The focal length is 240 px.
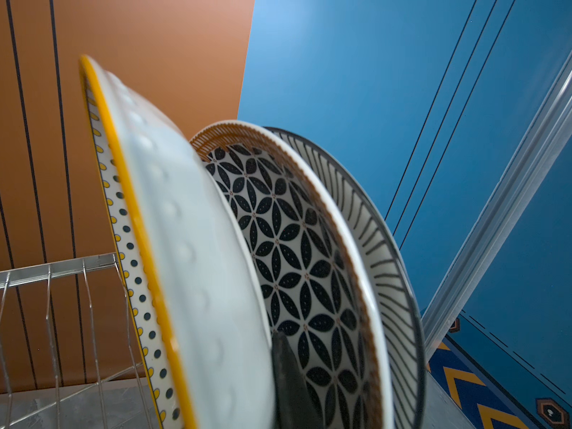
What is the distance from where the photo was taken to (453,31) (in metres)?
0.39

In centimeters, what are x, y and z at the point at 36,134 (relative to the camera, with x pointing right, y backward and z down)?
(-28.8, -24.3, -8.7)

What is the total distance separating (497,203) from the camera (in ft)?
1.90

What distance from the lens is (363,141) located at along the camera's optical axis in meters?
0.41

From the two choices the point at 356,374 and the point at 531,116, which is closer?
the point at 356,374

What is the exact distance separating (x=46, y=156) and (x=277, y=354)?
0.35 metres

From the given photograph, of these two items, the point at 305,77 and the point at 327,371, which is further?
the point at 305,77

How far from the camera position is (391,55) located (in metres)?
0.37

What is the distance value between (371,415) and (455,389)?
0.78 metres

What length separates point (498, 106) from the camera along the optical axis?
0.48 m

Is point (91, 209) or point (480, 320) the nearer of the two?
point (91, 209)

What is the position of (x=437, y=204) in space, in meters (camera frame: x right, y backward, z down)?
(0.309, -0.540, -0.020)

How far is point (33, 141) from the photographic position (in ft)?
0.80

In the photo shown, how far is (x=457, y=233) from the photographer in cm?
60.5

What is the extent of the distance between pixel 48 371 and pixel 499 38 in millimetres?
906

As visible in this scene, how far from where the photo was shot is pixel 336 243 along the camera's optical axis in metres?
0.09

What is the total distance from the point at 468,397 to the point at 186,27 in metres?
0.88

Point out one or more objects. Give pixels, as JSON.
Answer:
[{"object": "dotted plate", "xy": [190, 260]}]
